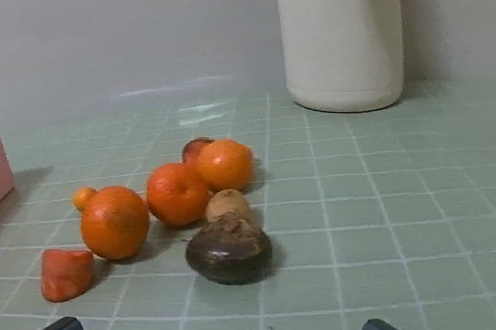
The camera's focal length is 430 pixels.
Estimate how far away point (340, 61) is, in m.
0.378
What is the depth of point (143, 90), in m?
0.555
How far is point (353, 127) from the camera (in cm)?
37.3
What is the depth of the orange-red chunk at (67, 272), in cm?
24.0
